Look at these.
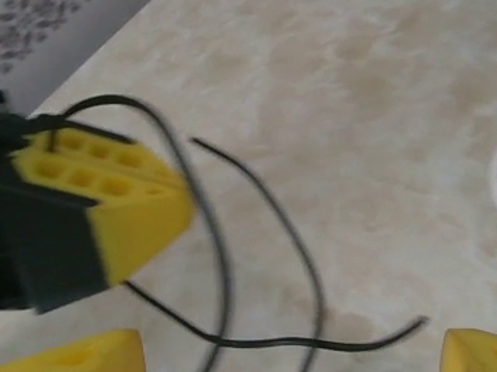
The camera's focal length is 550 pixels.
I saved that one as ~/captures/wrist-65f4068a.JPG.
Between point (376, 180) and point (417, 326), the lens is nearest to point (417, 326).
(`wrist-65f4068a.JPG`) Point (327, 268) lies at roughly 0.403 meters from the camera.
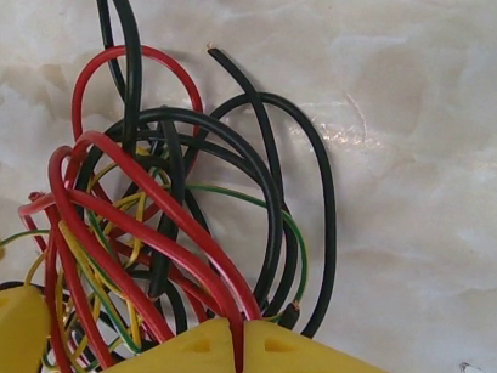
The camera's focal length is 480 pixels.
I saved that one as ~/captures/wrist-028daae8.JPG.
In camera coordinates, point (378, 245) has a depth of 0.147 meters.
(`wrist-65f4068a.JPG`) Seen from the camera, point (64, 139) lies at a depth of 0.216 meters.
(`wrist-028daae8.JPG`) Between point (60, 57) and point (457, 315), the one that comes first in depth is point (457, 315).
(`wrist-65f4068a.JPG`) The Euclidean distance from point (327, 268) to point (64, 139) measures 0.239 meters.
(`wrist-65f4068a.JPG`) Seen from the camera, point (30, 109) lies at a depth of 0.760 meters.
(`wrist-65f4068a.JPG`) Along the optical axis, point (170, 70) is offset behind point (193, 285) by 0.186 meters.
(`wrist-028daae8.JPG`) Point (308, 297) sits 0.156 meters from the camera.
